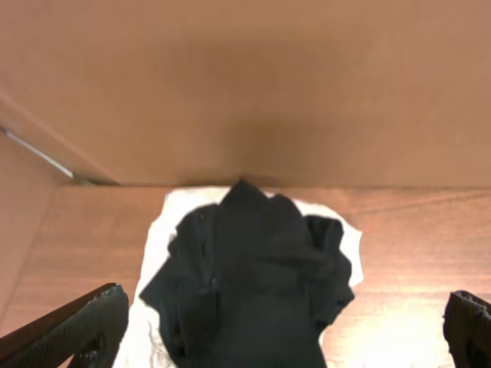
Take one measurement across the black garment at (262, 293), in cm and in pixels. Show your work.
Real span ≈ 19.2 cm
Endpoints: (170, 256), (331, 322)
Span in pixels = √((331 - 170)² + (322 - 256)²) = 174 px
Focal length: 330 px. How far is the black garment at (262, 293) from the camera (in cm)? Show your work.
Distance from the camera = focal length · real span / span in pixels = 330 · 19.2 / 174 = 36.4 cm
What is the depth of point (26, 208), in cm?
51.5
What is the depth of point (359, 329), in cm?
44.3
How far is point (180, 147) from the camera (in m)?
0.436
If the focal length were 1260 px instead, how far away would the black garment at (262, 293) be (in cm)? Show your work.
Distance from the camera = focal length · real span / span in pixels = 1260 · 19.2 / 174 = 139.0 cm
